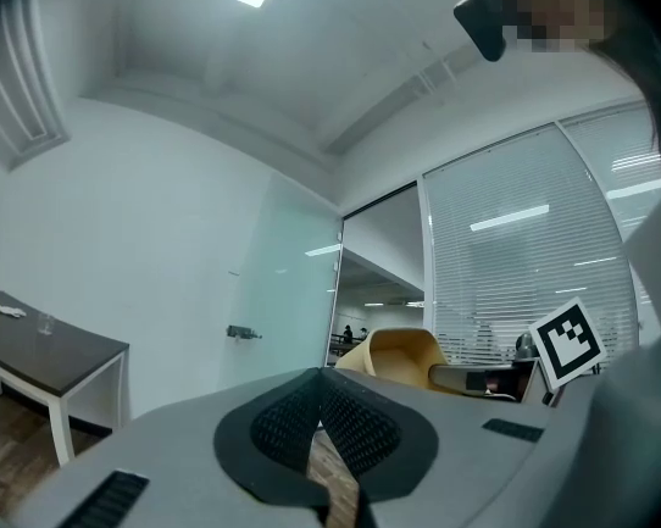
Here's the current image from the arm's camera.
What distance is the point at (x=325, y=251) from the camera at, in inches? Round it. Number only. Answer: 79
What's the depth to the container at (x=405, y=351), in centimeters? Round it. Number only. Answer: 24
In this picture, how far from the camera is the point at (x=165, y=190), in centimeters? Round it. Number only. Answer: 112
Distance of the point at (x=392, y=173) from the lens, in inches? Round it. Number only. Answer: 75
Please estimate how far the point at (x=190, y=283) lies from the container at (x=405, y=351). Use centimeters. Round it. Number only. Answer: 148
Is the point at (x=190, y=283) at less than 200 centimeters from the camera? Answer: Yes
